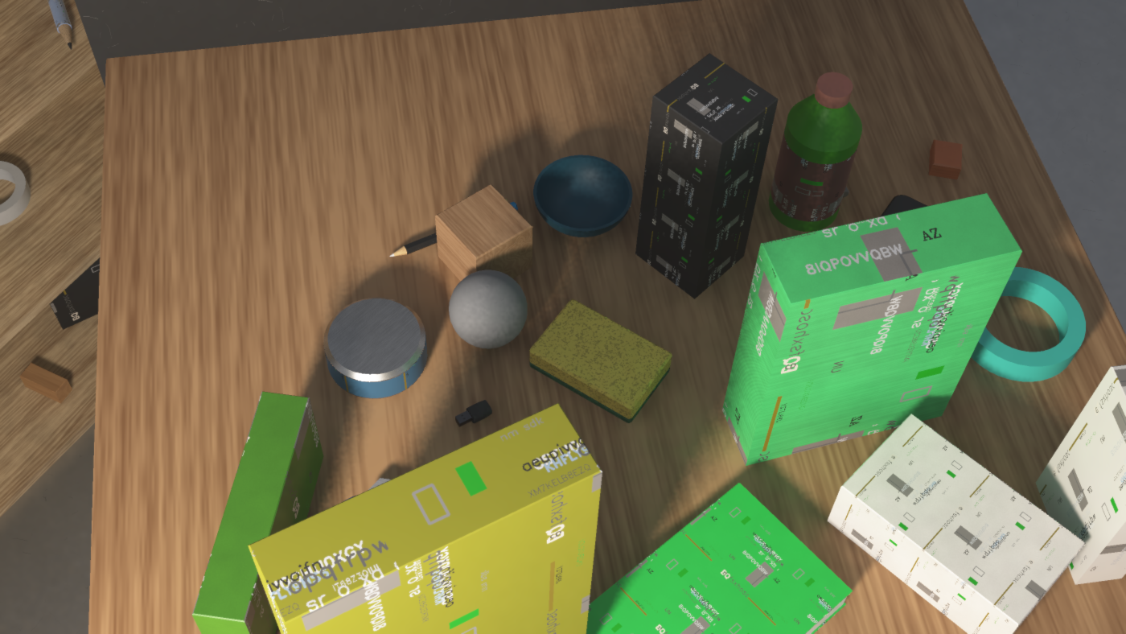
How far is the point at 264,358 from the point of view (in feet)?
3.829

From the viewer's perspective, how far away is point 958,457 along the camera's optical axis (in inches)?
41.73

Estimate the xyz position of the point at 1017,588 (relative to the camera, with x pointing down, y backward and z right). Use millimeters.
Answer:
(198, -998, 331)

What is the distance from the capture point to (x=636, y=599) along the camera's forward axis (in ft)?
3.353

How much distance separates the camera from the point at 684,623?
1012mm

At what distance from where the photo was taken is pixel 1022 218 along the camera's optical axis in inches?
50.27

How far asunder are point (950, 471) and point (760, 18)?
57.5cm

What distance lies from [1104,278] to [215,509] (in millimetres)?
1709

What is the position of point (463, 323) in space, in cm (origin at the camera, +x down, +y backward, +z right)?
(0.5, -113.7, -8.3)

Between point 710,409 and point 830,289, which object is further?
point 710,409

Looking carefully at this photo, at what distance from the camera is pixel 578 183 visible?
1277 millimetres

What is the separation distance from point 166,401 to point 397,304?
0.208m

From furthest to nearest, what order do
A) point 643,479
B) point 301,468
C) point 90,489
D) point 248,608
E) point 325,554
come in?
point 90,489 > point 643,479 > point 301,468 > point 248,608 > point 325,554

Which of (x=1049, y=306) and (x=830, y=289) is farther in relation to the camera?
(x=1049, y=306)

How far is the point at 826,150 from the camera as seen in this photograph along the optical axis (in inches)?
46.12

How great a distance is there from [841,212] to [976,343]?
0.831 ft

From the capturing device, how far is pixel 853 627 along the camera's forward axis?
3.414ft
